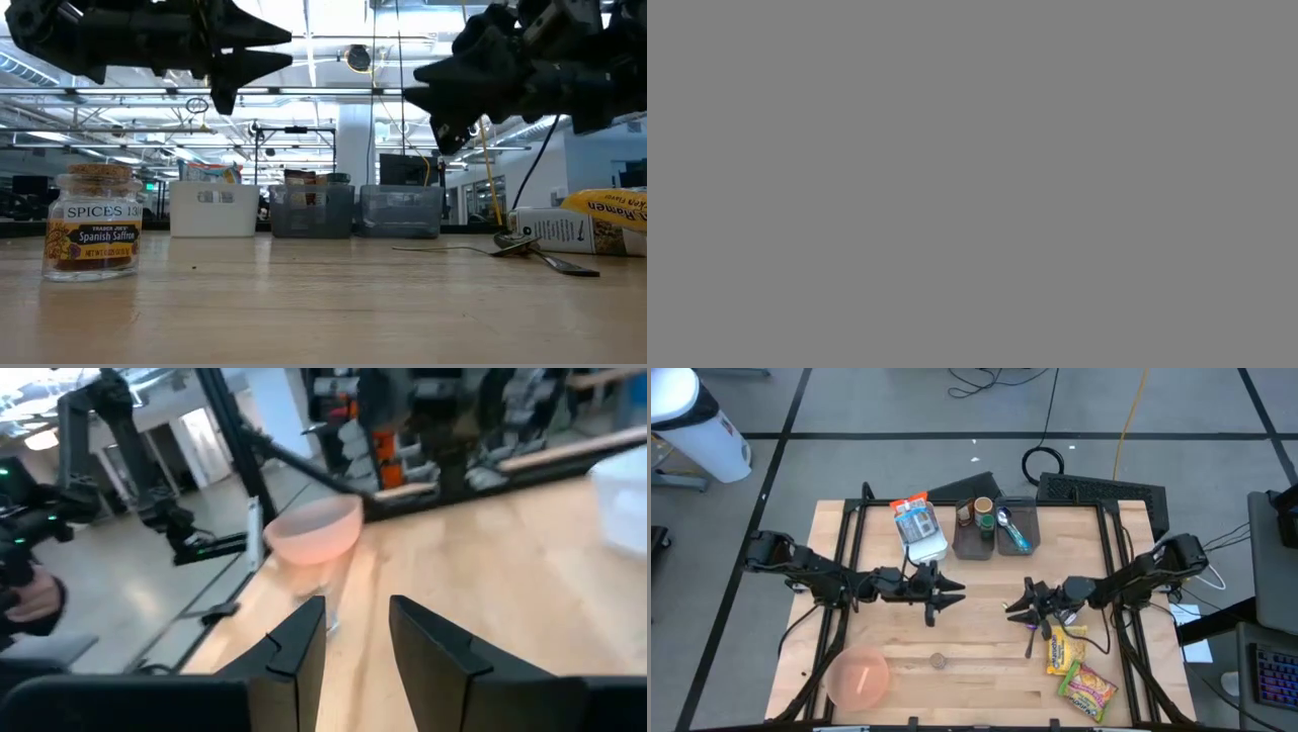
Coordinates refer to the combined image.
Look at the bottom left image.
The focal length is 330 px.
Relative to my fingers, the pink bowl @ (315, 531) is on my left.
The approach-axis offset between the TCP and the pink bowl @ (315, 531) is 14.8 inches.
